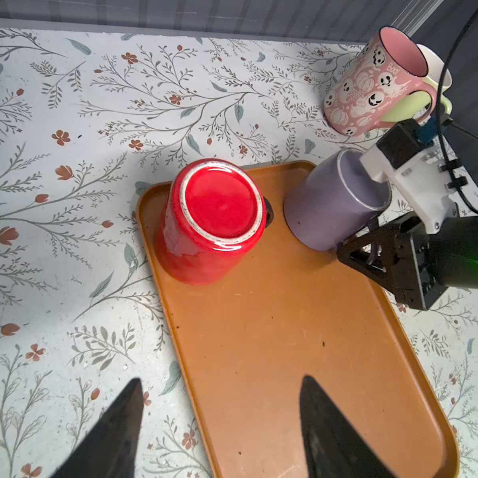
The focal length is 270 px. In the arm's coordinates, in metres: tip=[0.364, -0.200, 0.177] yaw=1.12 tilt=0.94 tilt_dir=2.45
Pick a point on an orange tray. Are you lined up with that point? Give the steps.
Orange tray: at (293, 331)
Spot straight below the gripper: (159, 382)
Error right in the image ≈ 0.138 m
Error up in the image ≈ 0.045 m
Image right, in the arm's axes = (cos(yaw), sin(yaw)) = (cos(1.12), sin(1.12)) = (0.436, 0.900)
Image up, in the arm's axes = (-sin(yaw), cos(yaw)) = (-0.900, 0.436)
Move = error right · image right + error up · image up = 0.138 · (0.436, 0.900) + 0.045 · (-0.900, 0.436) = (0.020, 0.144) m
New position = tip + move = (0.364, -0.200) + (0.020, 0.144) = (0.384, -0.056) m
Length of the move = √(0.020² + 0.144²) = 0.145 m
Lined up (within 0.02 m)? 0.145 ≥ 0.02, so no
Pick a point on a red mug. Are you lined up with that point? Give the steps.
Red mug: at (211, 219)
Spot straight below the gripper: (159, 382)
Error right in the image ≈ 0.019 m
Error up in the image ≈ 0.106 m
Image right, in the arm's axes = (cos(yaw), sin(yaw)) = (cos(1.12), sin(1.12)) = (0.436, 0.900)
Image up, in the arm's axes = (-sin(yaw), cos(yaw)) = (-0.900, 0.436)
Move = error right · image right + error up · image up = 0.019 · (0.436, 0.900) + 0.106 · (-0.900, 0.436) = (-0.087, 0.063) m
New position = tip + move = (0.364, -0.200) + (-0.087, 0.063) = (0.277, -0.137) m
Length of the move = √((-0.087)² + 0.063²) = 0.107 m
Lined up (within 0.02 m)? 0.107 ≥ 0.02, so no
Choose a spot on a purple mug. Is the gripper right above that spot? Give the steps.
Purple mug: at (332, 204)
Spot straight below the gripper: (159, 382)
Error right in the image ≈ 0.154 m
Error up in the image ≈ 0.155 m
Image right, in the arm's axes = (cos(yaw), sin(yaw)) = (cos(1.12), sin(1.12)) = (0.436, 0.900)
Image up, in the arm's axes = (-sin(yaw), cos(yaw)) = (-0.900, 0.436)
Move = error right · image right + error up · image up = 0.154 · (0.436, 0.900) + 0.155 · (-0.900, 0.436) = (-0.072, 0.206) m
New position = tip + move = (0.364, -0.200) + (-0.072, 0.206) = (0.292, 0.006) m
Length of the move = √((-0.072)² + 0.206²) = 0.218 m
Lined up (within 0.02 m)? 0.218 ≥ 0.02, so no
